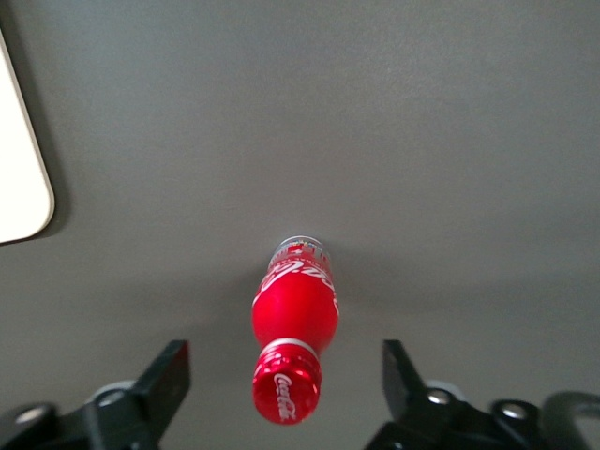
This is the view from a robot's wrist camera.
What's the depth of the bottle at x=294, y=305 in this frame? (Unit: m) 0.202 metres
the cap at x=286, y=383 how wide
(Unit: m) 0.028 metres
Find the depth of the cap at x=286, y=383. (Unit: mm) 145 millimetres
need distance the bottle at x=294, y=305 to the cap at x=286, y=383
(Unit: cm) 6.0 centimetres
